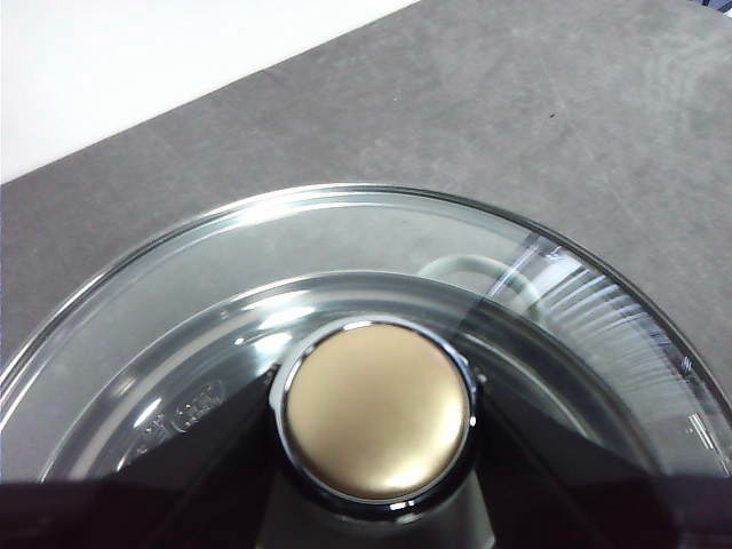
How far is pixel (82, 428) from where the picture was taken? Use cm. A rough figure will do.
I'd estimate 15 cm.
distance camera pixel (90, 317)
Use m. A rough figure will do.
Pixel (90, 317) sits about 0.16 m away.
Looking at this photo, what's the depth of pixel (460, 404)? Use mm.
Its depth is about 101 mm.
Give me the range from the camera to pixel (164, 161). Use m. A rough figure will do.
It's 0.52 m away.
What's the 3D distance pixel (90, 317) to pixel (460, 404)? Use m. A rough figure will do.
It comes to 0.12 m.
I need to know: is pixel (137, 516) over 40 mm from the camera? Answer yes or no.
yes
